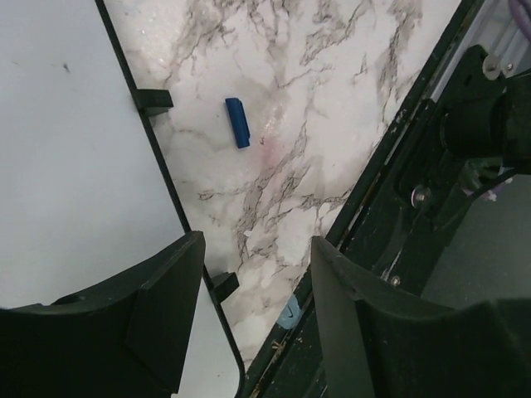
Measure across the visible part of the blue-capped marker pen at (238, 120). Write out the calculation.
True size ≈ 4.1 cm
Edge pixels: (232, 98), (245, 147)
Size in the image = √((245 - 232)² + (147 - 98)²) = 51 px
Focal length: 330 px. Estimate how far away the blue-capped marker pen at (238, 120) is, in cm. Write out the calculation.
Depth = focal length · true size / size in the image = 330 · 4.1 / 51 = 26.5 cm
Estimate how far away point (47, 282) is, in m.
0.17
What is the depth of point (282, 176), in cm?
30.0
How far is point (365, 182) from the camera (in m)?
0.34
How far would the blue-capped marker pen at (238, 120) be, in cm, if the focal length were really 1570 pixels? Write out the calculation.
Depth = focal length · true size / size in the image = 1570 · 4.1 / 51 = 126.2 cm
